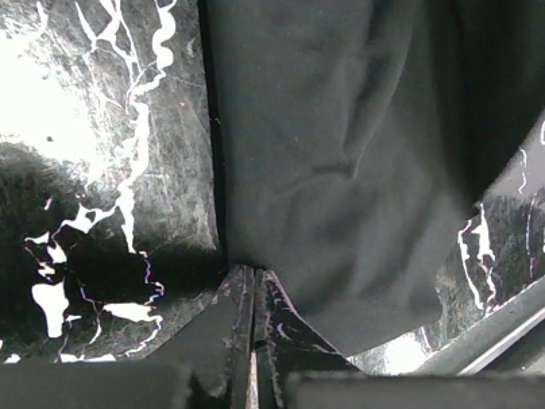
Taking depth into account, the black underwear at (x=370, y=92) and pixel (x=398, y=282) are 0.07 metres apart.
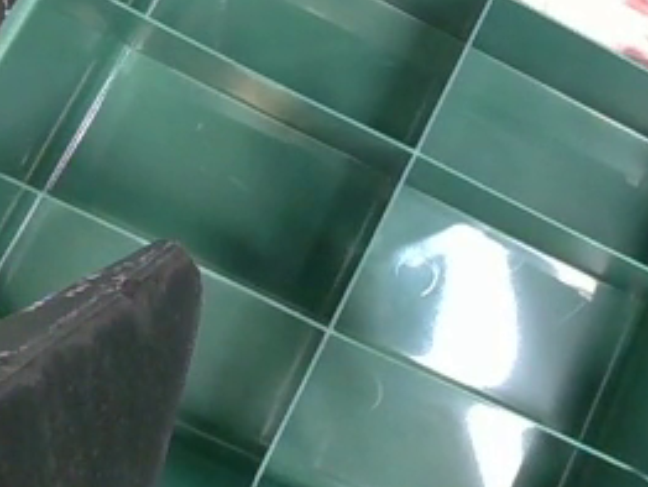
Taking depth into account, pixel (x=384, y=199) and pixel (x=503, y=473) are 0.11 metres apart.
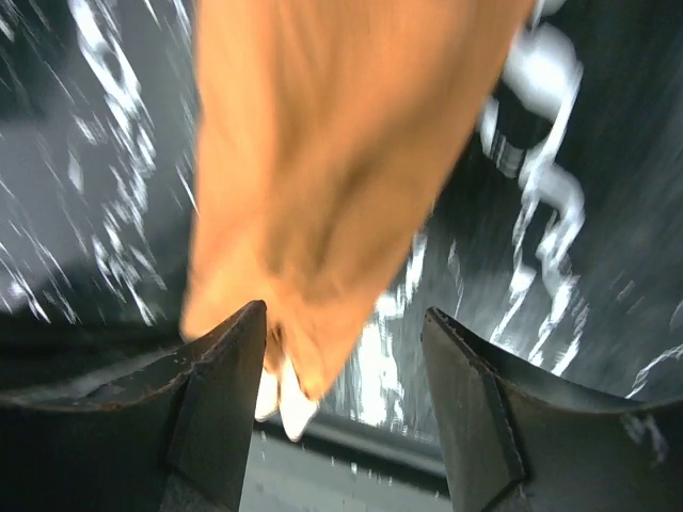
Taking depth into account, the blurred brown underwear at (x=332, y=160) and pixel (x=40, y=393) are 0.14 metres apart.
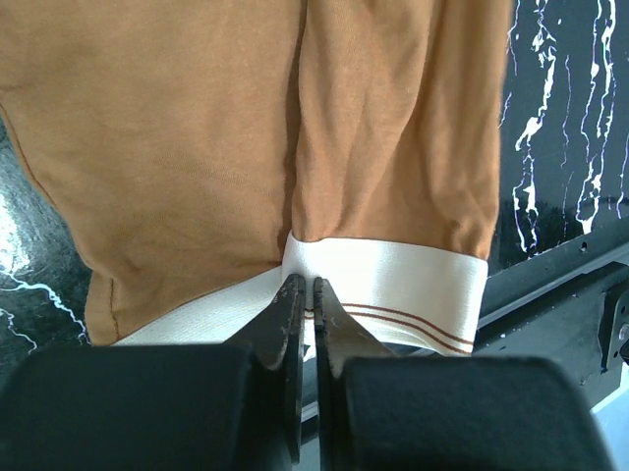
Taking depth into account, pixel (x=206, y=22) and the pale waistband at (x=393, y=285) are 0.12 metres apart.
